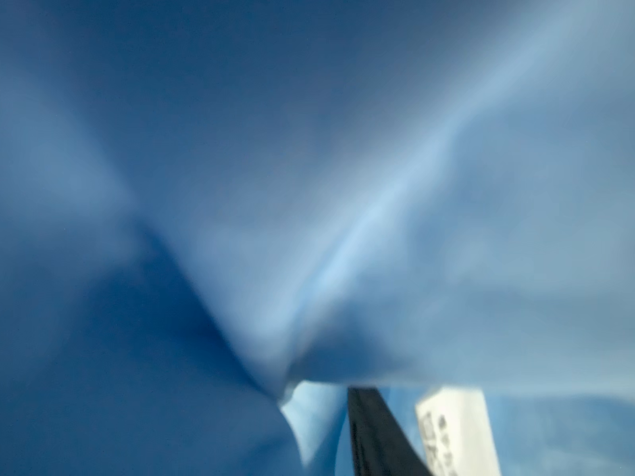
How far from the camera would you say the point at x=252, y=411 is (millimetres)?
Roughly 86 mm.
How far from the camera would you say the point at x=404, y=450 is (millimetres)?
Roughly 69 mm.
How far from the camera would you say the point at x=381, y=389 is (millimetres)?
Roughly 175 mm.
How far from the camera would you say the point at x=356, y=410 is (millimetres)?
Roughly 87 mm.
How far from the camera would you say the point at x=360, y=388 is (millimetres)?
Roughly 92 mm.
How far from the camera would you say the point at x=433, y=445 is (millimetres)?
Roughly 184 mm.
